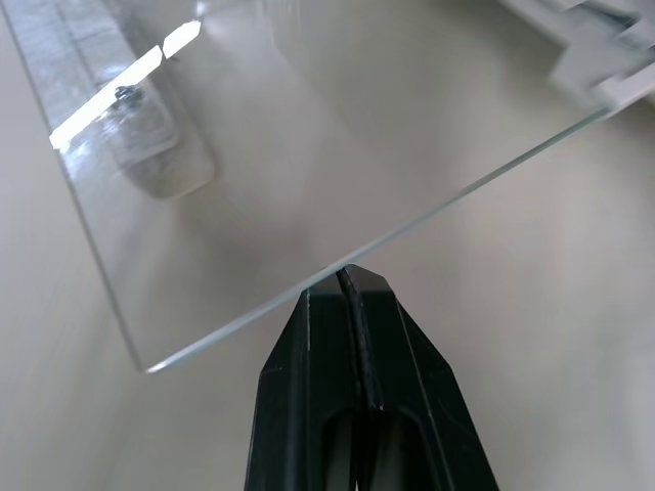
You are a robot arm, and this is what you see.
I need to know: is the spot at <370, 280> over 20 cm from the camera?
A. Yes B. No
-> B.
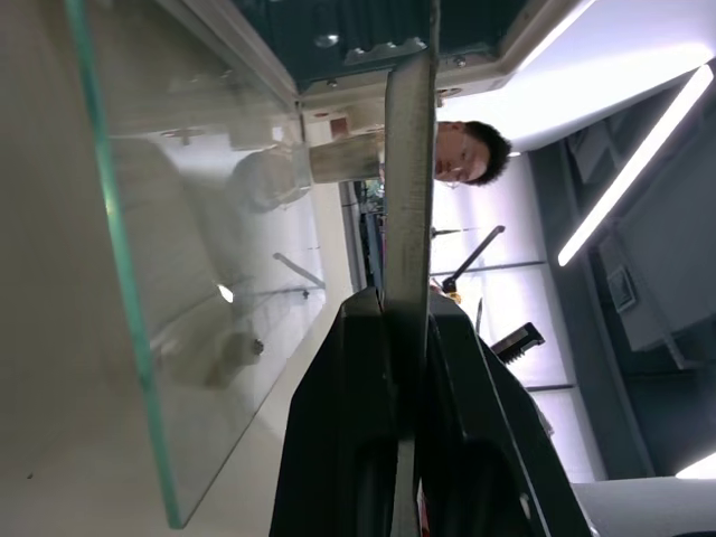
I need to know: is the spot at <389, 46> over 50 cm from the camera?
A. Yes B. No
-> B.
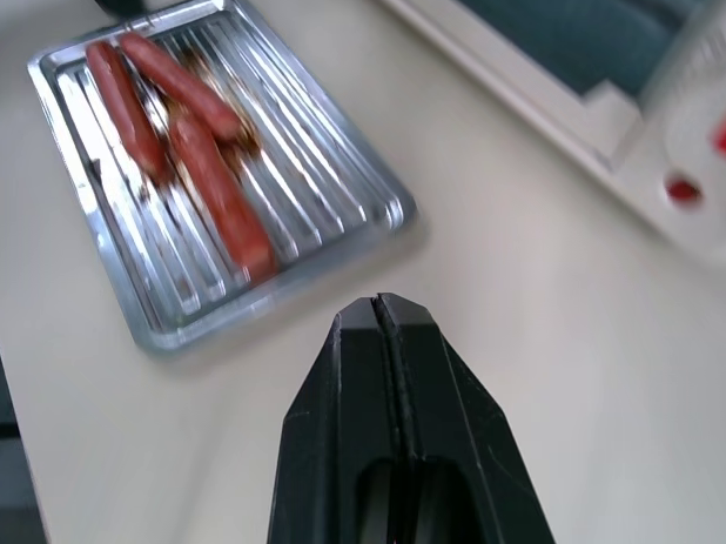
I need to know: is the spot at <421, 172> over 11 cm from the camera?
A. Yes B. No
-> A.
